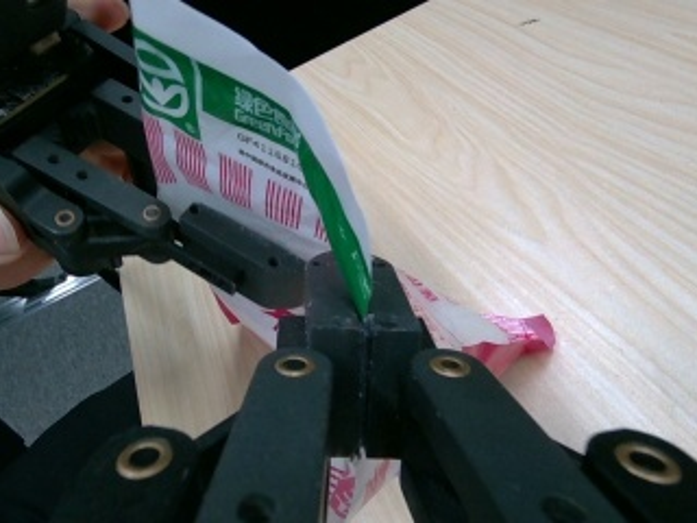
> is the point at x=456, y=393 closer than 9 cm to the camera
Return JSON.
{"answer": true}
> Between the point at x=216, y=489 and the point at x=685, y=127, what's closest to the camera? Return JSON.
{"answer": "point at x=216, y=489"}
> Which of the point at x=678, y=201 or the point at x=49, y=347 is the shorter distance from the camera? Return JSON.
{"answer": "point at x=678, y=201"}
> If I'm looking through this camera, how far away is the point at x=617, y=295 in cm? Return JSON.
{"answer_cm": 23.7}
